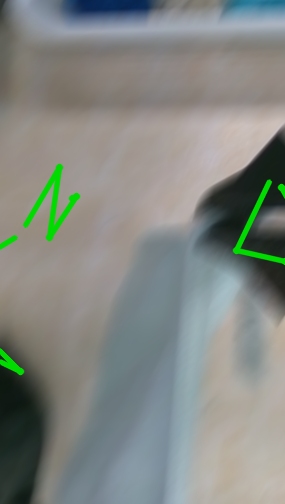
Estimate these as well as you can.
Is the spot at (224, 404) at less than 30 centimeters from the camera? Nope
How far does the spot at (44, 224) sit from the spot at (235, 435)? 22.4 centimeters
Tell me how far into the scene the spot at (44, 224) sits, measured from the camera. 40.4 centimeters
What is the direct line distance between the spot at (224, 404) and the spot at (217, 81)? 25.5 centimeters
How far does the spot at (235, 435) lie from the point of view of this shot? 39.3 centimeters
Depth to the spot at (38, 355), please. 40.8 centimeters
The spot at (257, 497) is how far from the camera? 39.3 centimeters
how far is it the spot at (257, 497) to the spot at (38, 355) 20.2 centimeters
